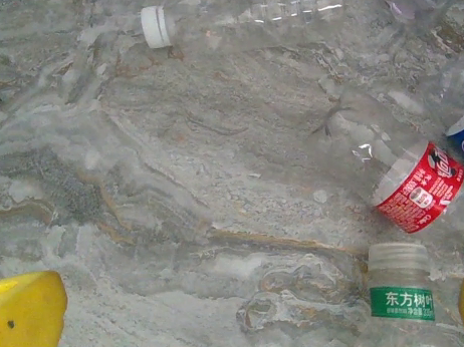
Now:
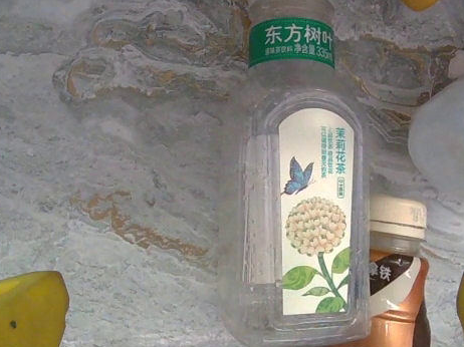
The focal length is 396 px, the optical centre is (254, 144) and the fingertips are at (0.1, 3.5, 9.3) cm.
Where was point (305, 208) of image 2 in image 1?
out of view
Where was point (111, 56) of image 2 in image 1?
[274, 298]
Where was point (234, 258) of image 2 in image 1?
out of view
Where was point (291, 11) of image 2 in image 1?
[403, 281]
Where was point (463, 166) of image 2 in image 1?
out of view
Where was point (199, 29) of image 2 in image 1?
[331, 276]
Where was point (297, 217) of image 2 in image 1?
out of view
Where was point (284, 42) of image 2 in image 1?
[400, 305]
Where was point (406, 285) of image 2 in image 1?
out of view
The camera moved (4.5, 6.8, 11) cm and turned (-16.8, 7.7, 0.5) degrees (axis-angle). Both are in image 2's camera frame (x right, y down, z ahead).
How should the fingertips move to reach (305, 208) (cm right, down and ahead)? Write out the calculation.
In image 1: out of view, so can't triangulate
Depth ≈ 14.7 cm
Right of the camera = (x - centre x) * depth / focal length = (305 - 254) * 14.7 / 396 = 1.9 cm
Down from the camera = (y - centre y) * depth / focal length = (208 - 144) * 14.7 / 396 = 2.4 cm
Offset = (right, down, depth) - fingertips = (1.9, 2.4, 14.7) - (0.1, 3.5, 9.3) = (1.8, -1.1, 5.4) cm
Between the fingers? no
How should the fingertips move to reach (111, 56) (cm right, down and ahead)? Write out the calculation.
In image 1: (274, 298)
Lens distortion: small
Corrected for the turn = (274, 298) rotated by (16.8, -7.7, -0.5) degrees = (222, 175)
Disparity in y = 175 - 56 = 119 px
Pixels from centre = 175 - 144 = 31 px
Depth = (focal length * move down - pixels from centre * move ahead) / disparity = (396 * 6.8 - 31 * 11) / 119 = (2692.8 - 341) / 119 = 2351.8 / 119 = 19.8 cm
Right of the camera = (x - centre x) * depth / focal length = (111 - 254) * 19.8 / 396 = -7.2 cm
Down from the camera = (y - centre y) * depth / focal length = (56 - 144) * 19.8 / 396 = -4.4 cm
Offset = (right, down, depth) - fingertips = (-7.2, -4.4, 19.8) - (0.1, 3.5, 9.3) = (-7.3, -7.9, 10.5) cm
Between the fingers? no
